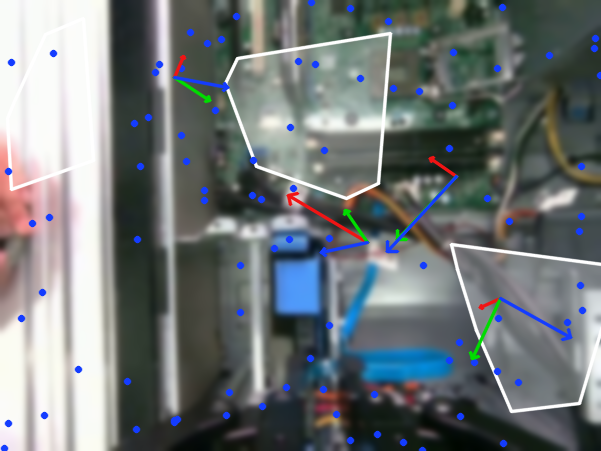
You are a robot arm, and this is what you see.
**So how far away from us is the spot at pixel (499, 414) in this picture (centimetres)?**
25.8

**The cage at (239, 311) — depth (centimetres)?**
33.8

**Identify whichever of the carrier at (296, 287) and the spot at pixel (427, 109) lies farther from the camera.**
spot at pixel (427, 109)

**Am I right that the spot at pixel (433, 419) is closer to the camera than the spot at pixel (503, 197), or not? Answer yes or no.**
Yes.

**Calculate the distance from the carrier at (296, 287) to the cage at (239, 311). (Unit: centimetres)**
17.1

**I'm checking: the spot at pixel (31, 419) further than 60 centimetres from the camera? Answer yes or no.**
No.

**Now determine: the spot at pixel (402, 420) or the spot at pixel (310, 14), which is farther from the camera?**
spot at pixel (310, 14)

